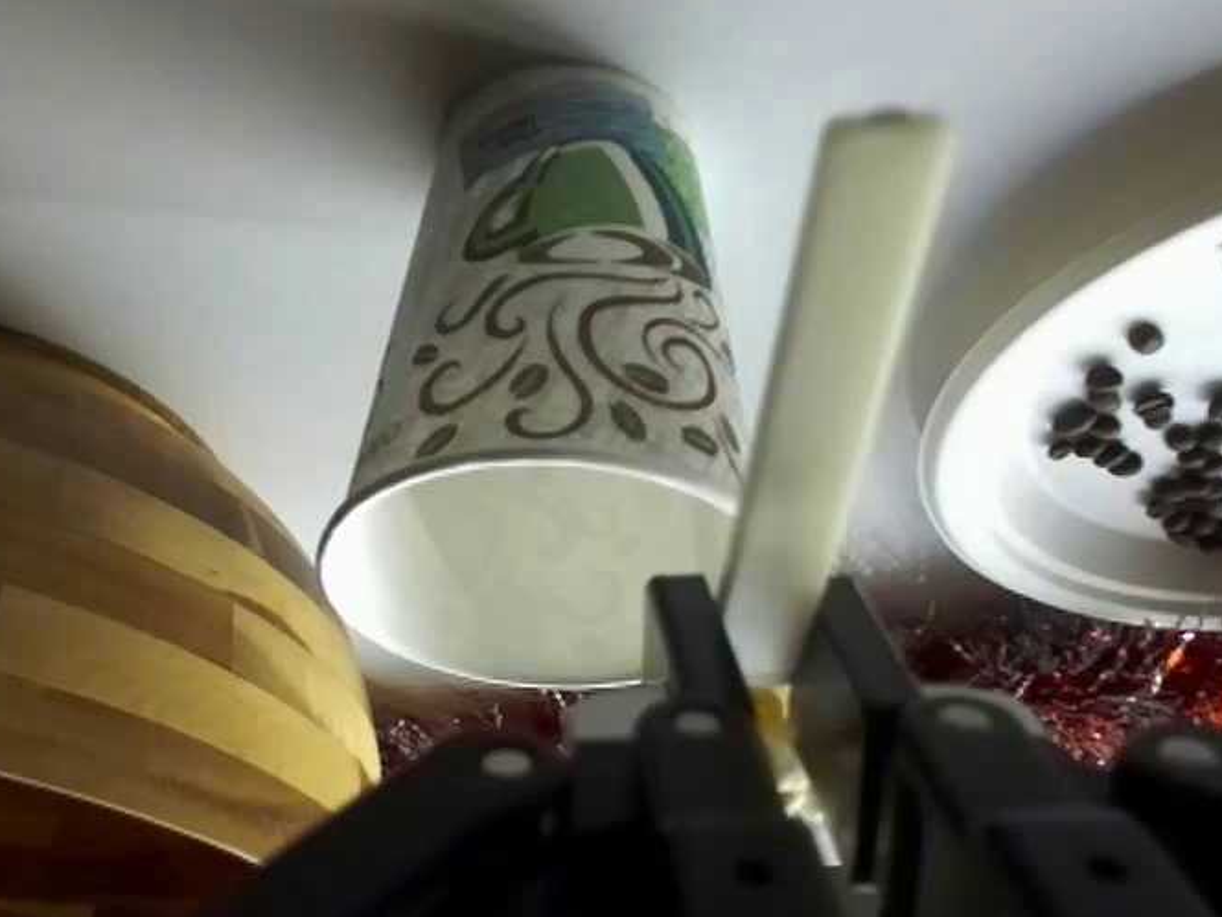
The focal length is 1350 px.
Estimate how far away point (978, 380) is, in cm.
34.5
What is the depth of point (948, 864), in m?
0.113
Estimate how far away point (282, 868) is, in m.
0.106
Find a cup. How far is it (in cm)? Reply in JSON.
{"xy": [553, 439], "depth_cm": 22.3}
